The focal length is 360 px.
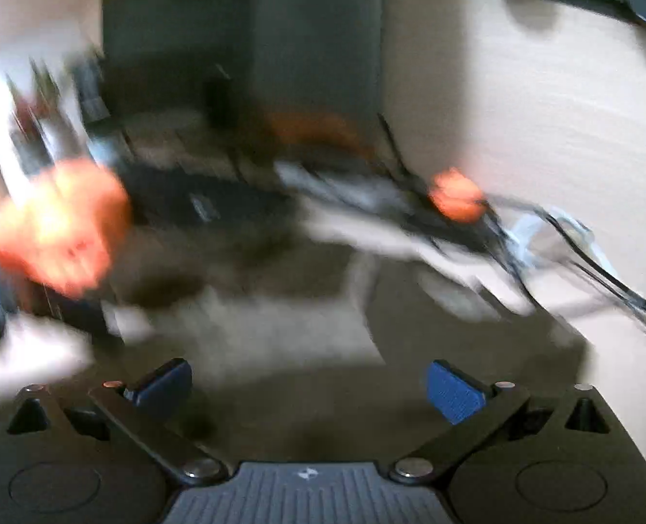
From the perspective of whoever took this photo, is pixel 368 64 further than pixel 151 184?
No

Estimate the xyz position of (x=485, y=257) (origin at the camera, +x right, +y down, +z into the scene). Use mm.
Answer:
(191, -7, 392)

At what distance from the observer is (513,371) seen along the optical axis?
24.6 centimetres

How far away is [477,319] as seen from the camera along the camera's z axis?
0.989ft

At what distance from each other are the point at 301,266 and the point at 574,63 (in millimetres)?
373

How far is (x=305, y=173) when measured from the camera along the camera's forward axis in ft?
1.744

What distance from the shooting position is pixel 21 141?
0.731m

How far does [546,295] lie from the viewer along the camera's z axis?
1.109 feet

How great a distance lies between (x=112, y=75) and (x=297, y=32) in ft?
1.762

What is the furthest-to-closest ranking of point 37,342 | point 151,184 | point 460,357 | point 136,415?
point 151,184 > point 37,342 > point 460,357 > point 136,415

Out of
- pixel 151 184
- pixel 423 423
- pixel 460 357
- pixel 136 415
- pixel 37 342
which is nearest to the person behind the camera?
pixel 136 415

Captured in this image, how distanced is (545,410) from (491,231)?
1.150ft

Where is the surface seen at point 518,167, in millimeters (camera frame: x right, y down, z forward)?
(230, -112, 367)

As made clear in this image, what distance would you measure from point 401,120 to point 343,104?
0.141m

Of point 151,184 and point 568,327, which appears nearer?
point 568,327

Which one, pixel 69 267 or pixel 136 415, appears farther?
pixel 69 267

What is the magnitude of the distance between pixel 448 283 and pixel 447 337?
7.9 cm

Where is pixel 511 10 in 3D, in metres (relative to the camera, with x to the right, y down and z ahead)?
(0.204, -0.268, 0.274)

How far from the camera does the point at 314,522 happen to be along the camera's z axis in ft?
0.137

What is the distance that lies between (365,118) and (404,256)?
15.5cm

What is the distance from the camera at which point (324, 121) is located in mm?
363

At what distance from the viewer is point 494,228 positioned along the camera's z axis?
1.279 ft

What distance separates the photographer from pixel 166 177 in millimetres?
530
